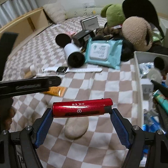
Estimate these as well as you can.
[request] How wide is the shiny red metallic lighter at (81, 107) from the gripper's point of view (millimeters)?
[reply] 21 mm
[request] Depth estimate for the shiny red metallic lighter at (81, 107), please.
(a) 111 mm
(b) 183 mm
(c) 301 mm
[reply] (a)
